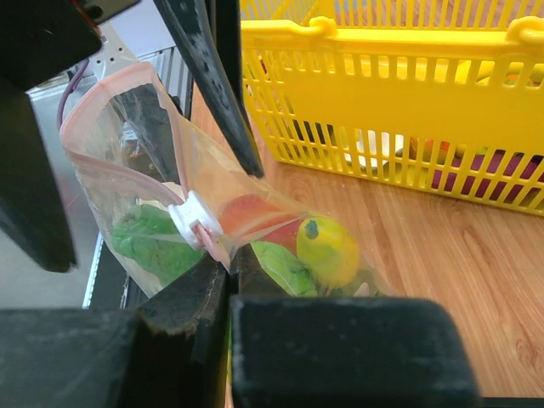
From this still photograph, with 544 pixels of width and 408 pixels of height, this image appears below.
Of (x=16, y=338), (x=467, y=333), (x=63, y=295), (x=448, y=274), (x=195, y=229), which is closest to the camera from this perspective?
(x=16, y=338)

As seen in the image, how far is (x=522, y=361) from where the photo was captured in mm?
350

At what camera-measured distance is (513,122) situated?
1.062 ft

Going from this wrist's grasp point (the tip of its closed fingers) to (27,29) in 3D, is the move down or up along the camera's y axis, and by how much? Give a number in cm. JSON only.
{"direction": "up", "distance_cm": 7.6}

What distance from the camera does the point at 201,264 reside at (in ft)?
0.36

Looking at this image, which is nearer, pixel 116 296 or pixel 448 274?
pixel 448 274

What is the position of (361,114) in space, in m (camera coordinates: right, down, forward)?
(0.094, -0.094, 0.389)

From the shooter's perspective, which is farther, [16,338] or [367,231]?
[367,231]

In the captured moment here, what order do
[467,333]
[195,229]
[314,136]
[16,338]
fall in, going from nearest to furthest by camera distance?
1. [16,338]
2. [195,229]
3. [467,333]
4. [314,136]

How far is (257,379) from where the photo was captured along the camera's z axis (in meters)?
0.03

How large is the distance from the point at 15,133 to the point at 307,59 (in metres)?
0.29

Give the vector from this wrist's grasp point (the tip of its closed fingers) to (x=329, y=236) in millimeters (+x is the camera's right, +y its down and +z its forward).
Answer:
(48, 1, 61)

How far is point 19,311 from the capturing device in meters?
0.03

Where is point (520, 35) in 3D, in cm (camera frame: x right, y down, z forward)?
(16.2, -11.0, 24.7)

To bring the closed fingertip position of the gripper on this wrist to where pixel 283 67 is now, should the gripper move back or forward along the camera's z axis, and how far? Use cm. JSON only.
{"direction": "forward", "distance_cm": 22.5}

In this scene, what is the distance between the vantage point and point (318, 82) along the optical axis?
1.228 feet

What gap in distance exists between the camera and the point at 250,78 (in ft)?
1.34

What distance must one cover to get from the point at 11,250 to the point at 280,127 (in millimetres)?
483

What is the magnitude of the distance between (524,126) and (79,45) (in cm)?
34.4

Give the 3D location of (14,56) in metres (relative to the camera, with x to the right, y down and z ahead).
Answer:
(-0.091, -0.052, 0.122)

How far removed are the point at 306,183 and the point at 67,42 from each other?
0.42 metres

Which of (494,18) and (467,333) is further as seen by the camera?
(494,18)

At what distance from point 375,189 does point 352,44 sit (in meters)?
0.23

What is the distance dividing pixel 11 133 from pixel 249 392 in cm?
12.7

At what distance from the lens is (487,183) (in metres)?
0.41

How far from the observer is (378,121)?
1.270 ft

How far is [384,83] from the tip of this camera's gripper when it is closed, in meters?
0.26
